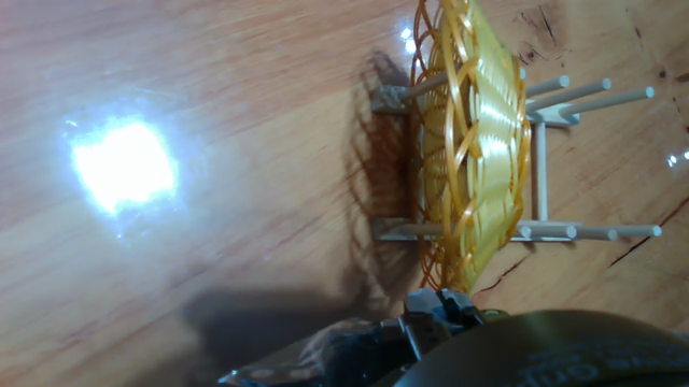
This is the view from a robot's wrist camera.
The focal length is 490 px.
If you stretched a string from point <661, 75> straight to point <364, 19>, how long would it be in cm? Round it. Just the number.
36
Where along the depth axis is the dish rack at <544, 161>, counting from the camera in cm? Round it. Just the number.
47
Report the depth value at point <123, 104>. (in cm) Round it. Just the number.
35
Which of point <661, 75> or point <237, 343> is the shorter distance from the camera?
point <237, 343>
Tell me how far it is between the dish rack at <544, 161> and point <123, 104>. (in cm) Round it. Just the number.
37
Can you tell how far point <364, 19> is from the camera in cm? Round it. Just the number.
42
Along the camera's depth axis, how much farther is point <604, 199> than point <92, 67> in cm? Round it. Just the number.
16
